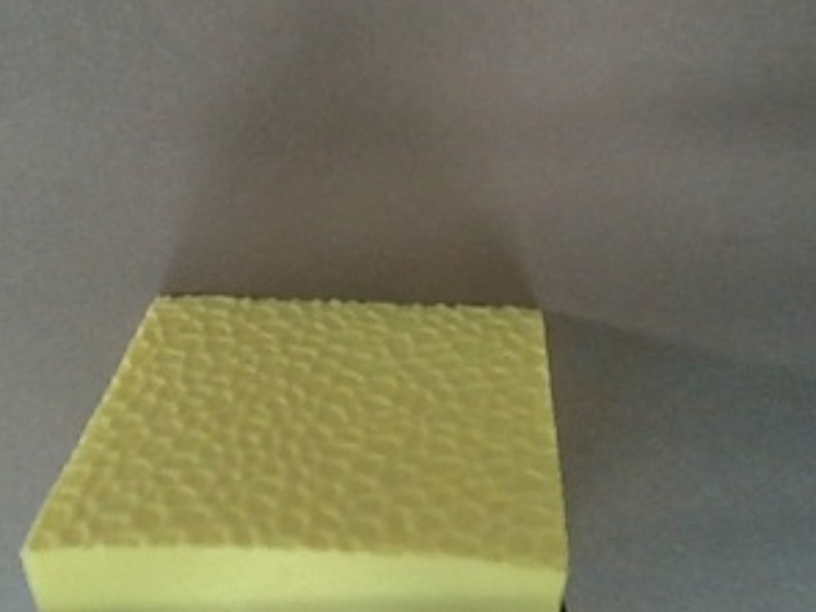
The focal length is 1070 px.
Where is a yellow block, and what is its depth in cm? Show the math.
Position in the image: (299, 541)
Edge pixels: (34, 595), (561, 595)
Apparent size = 561 − 34 = 527 px
Actual size ≈ 5.8 cm
Depth = focal length × actual size / apparent size = 1070 × 5.8 / 527 = 11.8 cm
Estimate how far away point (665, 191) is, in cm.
15.4
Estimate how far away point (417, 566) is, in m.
0.114
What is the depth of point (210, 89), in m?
0.155
